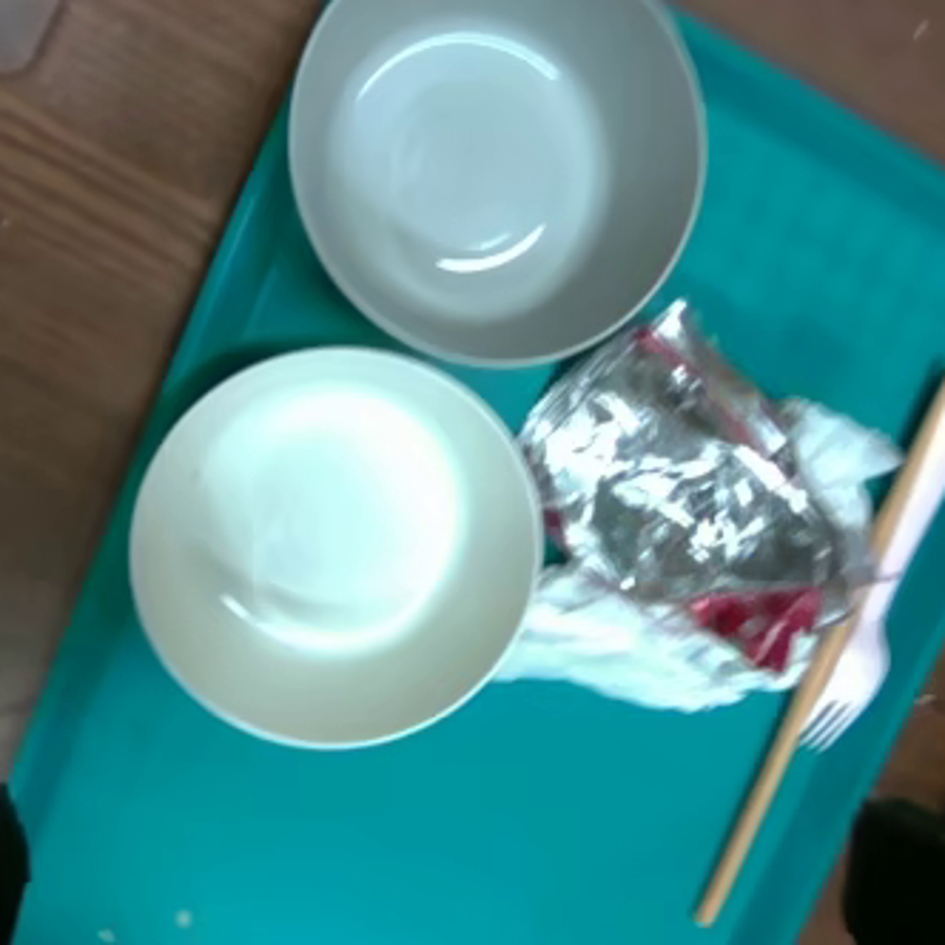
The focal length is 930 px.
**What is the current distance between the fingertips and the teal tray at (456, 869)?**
Measured at the fingertips, my distance to the teal tray at (456, 869) is 273 millimeters.

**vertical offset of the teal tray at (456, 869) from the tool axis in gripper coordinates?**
In gripper coordinates, the vertical correction needed to align with the teal tray at (456, 869) is 204 millimeters down.

